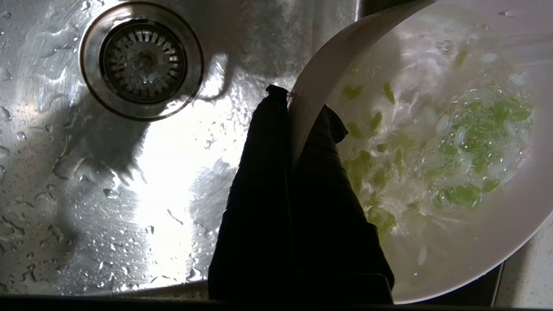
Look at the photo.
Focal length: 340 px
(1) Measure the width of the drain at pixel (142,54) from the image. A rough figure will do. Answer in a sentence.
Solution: The drain at pixel (142,54) is roughly 0.11 m across.
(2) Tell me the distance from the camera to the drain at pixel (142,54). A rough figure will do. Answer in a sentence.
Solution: The distance from the camera to the drain at pixel (142,54) is 0.32 m.
